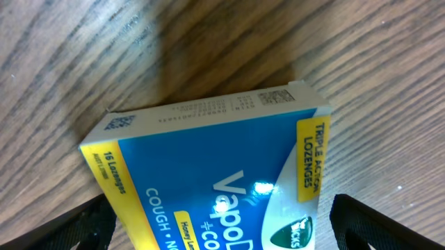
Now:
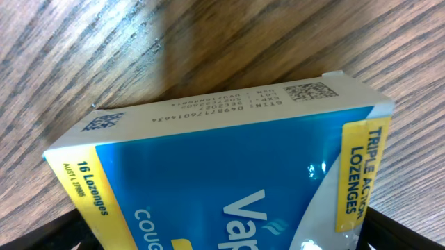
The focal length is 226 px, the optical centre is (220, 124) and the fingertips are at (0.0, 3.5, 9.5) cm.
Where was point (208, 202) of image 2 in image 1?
[200, 179]
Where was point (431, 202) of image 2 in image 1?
[384, 184]
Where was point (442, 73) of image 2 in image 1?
[381, 81]
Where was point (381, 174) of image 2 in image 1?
[342, 161]
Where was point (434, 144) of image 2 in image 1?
[382, 135]
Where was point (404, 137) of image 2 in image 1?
[357, 130]
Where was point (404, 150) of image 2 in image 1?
[358, 141]
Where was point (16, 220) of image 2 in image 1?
[37, 208]
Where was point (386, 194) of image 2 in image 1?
[347, 177]
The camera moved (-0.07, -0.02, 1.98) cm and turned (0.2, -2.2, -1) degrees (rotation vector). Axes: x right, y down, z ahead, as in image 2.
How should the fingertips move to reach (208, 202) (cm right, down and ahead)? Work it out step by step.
Match in image 1: (200, 179)
Lens distortion: small
Without the rotation = (200, 179) rotated by (-0.2, 2.2, 1) degrees = (208, 179)
Shift in y = 179 - 202 = -23 px
Pixels from centre = 179 - 124 = 55 px
Depth = (focal length * move down - pixels from centre * move ahead) / shift = (226 * (-0.02) - 55 * 1.98) / (-23) = (-4.52 - 108.9) / (-23) = -113.42 / (-23) = 4.9 cm
Right of the camera = (x - centre x) * depth / focal length = (208 - 220) * 4.9 / 226 = -0.3 cm
Down from the camera = (y - centre y) * depth / focal length = (202 - 124) * 4.9 / 226 = 1.7 cm
Offset = (right, down, depth) - fingertips = (-0.3, 1.7, 4.9) - (0.0, 3.5, 9.5) = (-0.3, -1.8, -4.6) cm
Between the fingers? no
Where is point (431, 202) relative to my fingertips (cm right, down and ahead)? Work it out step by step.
Match in image 1: (384, 184)
Lens distortion: small
Without the rotation = (384, 184) rotated by (-0.2, 2.2, 1) degrees = (397, 190)
Shift in x = 397 - 431 = -34 px
Pixels from centre = 397 - 220 = 177 px
Depth = (focal length * move right - pixels from centre * move ahead) / shift = (226 * (-0.07) - 177 * 1.98) / (-34) = (-15.82 - 350.46) / (-34) = -366.28 / (-34) = 10.8 cm
Right of the camera = (x - centre x) * depth / focal length = (431 - 220) * 10.8 / 226 = 10.1 cm
Down from the camera = (y - centre y) * depth / focal length = (202 - 124) * 10.8 / 226 = 3.7 cm
Offset = (right, down, depth) - fingertips = (10.1, 3.7, 10.8) - (0.0, 3.5, 9.5) = (10.1, 0.2, 1.3) cm
Between the fingers? no
